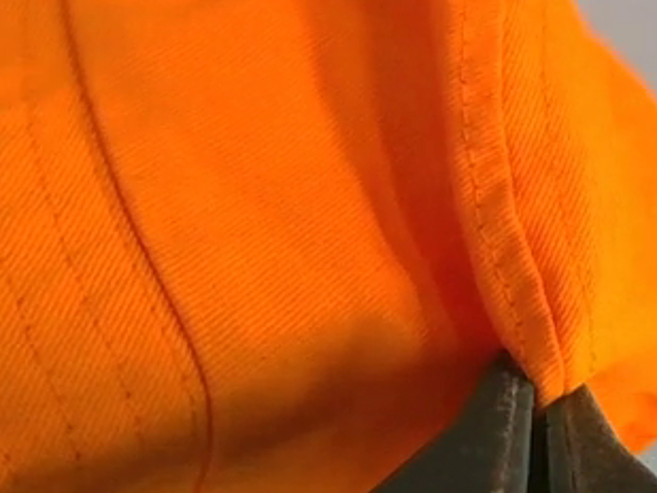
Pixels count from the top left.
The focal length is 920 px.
Depth reading at the spot at (228, 219)? -> About 14.6 centimeters
The spot at (228, 219) and the spot at (264, 5): distance? -> About 4.0 centimeters
Calculate the distance from the spot at (517, 260) to the spot at (149, 464). -> About 6.1 centimeters
What distance is there between the spot at (277, 228) and the spot at (417, 134)? -> About 2.6 centimeters
Please report the distance between the lens and the spot at (417, 134). -> About 14.0 centimeters
what is distance of the spot at (264, 5) to the camera -> About 16.1 centimeters
Please report the distance between the lens and the spot at (149, 464). -> About 14.1 centimeters
